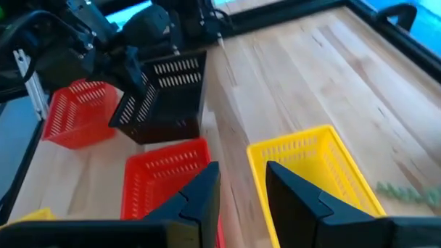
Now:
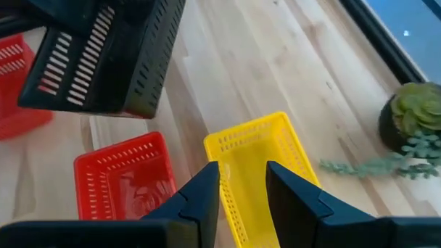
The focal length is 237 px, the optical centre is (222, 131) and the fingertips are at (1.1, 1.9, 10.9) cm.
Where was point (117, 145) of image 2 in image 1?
[165, 149]
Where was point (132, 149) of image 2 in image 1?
[178, 156]
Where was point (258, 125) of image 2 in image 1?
[303, 138]
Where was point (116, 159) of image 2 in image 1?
[163, 166]
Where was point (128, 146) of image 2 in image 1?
[174, 151]
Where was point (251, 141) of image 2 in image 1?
[296, 159]
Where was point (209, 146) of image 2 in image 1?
[252, 157]
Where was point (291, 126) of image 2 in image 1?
[341, 142]
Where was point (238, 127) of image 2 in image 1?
[281, 138]
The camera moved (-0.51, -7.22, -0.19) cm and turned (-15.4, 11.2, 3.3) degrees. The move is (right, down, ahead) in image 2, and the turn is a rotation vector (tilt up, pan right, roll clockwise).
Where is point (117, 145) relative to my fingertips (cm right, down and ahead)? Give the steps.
Match in image 1: (165, 149)
Lens distortion: small
Corrected for the turn = (165, 149) rotated by (15.4, -11.2, -3.3) degrees = (111, 89)
Disparity in y = 89 - 145 = -56 px
Pixels from centre = 89 - 131 = -42 px
Depth = (focal length × move down - pixels from centre × move ahead) / disparity = (237 × (-7.22) - (-42) × (-0.19)) / (-56) = (-1711.14 - 7.98) / (-56) = -1719.12 / (-56) = 30.7 cm
Right of the camera = (x - centre x) × depth / focal length = (117 - 222) × 30.7 / 237 = -13.6 cm
Down from the camera = (y - centre y) × depth / focal length = (145 - 131) × 30.7 / 237 = 1.8 cm
From the fingertips = (right, down, depth) - fingertips = (-13.6, 1.8, 30.7) - (1.1, 1.9, 10.9) = (-14.7, -0.1, 19.8) cm
Is that point where the fingertips would close? no
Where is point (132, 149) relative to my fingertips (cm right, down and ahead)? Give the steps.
Match in image 1: (178, 156)
Lens distortion: small
Corrected for the turn = (178, 156) rotated by (15.4, -11.2, -3.3) degrees = (127, 95)
Disparity in y = 95 - 149 = -54 px
Pixels from centre = 95 - 131 = -36 px
Depth = (focal length × move down - pixels from centre × move ahead) / disparity = (237 × (-7.22) - (-36) × (-0.19)) / (-54) = (-1711.14 - 6.84) / (-54) = -1717.98 / (-54) = 31.8 cm
Right of the camera = (x - centre x) × depth / focal length = (132 - 222) × 31.8 / 237 = -12.1 cm
Down from the camera = (y - centre y) × depth / focal length = (149 - 131) × 31.8 / 237 = 2.4 cm
From the fingertips = (right, down, depth) - fingertips = (-12.1, 2.4, 31.8) - (1.1, 1.9, 10.9) = (-13.2, 0.5, 20.9) cm
Is that point where the fingertips would close? no
